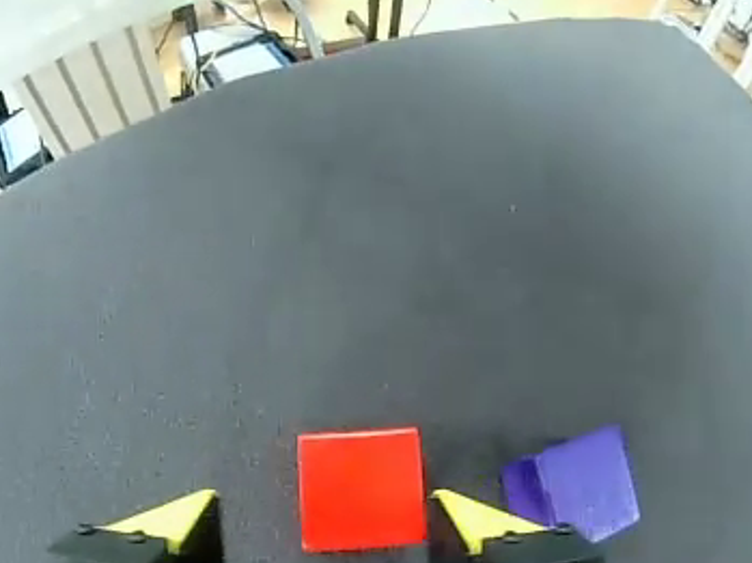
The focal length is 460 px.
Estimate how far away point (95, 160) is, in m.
0.179
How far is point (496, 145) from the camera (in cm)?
18.6
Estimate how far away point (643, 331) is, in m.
0.156
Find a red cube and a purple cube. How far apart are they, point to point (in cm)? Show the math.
Red cube: at (360, 490), depth ~ 10.6 cm
Purple cube: at (576, 486), depth ~ 10.6 cm
Difference in the image plane ~ 5.9 cm
Depth difference = 10.6 - 10.6 = 0.0 cm
Total distance = sqrt(difference in the image plane**2 + depth difference**2) = sqrt(5.9**2 + 0.0**2) = 5.9 cm
